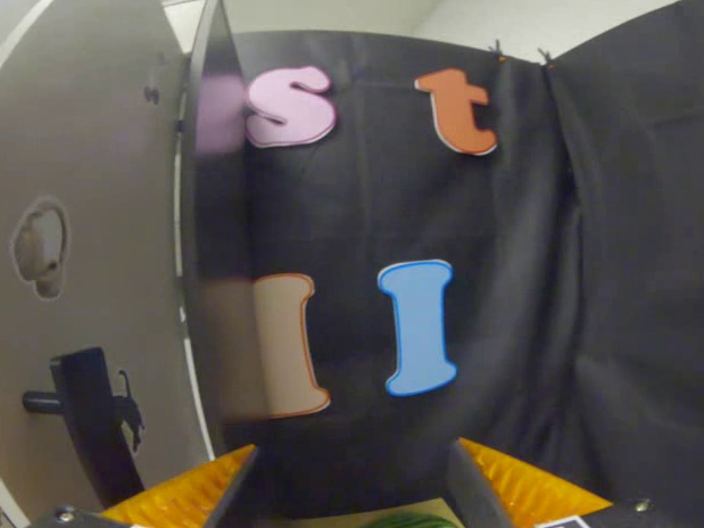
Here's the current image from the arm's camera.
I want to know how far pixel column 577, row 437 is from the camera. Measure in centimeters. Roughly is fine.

about 70 cm

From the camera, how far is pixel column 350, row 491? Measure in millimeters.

about 666 mm

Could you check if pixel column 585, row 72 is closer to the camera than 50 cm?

nope

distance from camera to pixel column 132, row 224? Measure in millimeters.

about 225 mm

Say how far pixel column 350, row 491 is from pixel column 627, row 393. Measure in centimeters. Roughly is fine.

about 68 cm

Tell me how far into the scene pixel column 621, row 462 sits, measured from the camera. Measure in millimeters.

about 545 mm

